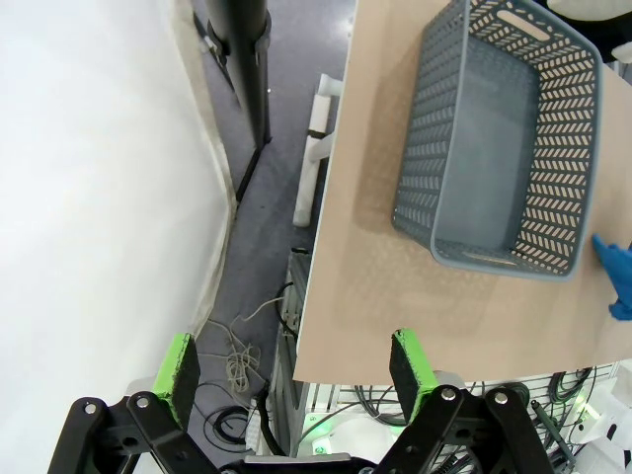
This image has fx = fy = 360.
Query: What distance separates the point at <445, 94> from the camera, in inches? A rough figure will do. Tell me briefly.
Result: Relative to the camera, the point at <445, 94> sits at a depth of 12 in.
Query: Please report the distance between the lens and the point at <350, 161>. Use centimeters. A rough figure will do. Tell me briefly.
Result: Measured from the camera, the point at <350, 161> is 41 cm away.
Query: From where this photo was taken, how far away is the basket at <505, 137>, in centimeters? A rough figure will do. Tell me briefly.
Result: The depth of the basket at <505, 137> is 43 cm.
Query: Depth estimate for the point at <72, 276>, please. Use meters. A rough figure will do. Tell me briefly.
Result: The camera is separated from the point at <72, 276> by 0.33 m.
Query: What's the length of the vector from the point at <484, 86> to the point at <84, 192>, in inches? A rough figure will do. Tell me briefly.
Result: Between the point at <484, 86> and the point at <84, 192>, the distance is 21 in.
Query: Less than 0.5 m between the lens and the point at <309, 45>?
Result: no
